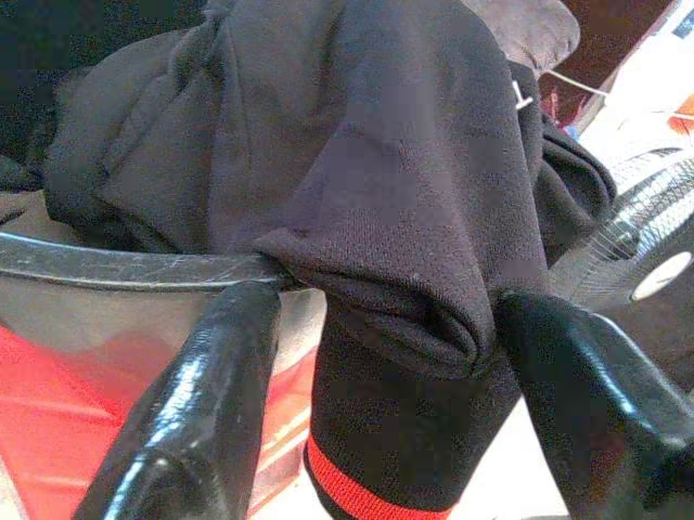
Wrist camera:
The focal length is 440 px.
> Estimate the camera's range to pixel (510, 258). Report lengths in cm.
10.8 cm.
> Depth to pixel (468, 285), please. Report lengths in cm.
9.0 cm.
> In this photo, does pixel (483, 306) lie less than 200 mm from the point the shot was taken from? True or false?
True.
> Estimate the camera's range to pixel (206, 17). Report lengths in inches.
7.9 in.
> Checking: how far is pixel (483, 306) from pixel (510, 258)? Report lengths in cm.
2.4 cm.
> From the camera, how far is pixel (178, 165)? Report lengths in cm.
18.1 cm.
